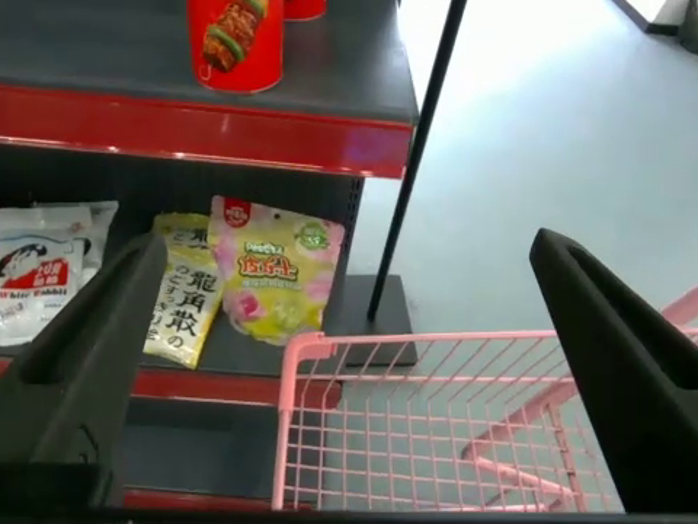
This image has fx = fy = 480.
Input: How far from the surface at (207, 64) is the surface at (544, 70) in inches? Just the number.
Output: 103.9
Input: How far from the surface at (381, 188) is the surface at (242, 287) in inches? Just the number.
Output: 49.6
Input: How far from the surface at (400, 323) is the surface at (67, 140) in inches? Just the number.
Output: 43.9
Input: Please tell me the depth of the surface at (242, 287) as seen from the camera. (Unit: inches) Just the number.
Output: 24.4
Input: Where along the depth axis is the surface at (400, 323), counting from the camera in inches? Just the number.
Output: 53.3
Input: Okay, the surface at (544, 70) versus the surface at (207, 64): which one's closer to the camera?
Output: surface at (207, 64)
